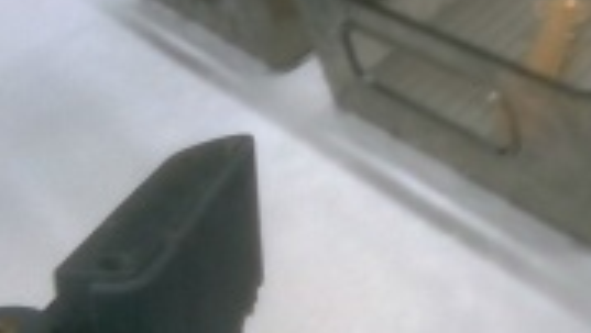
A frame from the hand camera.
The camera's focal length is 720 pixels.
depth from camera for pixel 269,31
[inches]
Along the camera's viewing axis, pixel 269,31 is 13.7 in out.

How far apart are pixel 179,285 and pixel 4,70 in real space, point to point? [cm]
Pixel 179,285 and pixel 4,70 sit about 40.6 cm from each other.

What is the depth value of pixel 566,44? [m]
From where the picture was taken, pixel 566,44 is about 0.302 m away.

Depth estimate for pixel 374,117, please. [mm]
The distance from the camera to pixel 374,117 is 311 mm.

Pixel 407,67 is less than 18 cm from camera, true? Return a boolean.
False

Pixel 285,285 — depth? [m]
The z-distance from the camera to pixel 285,285 is 0.275 m.

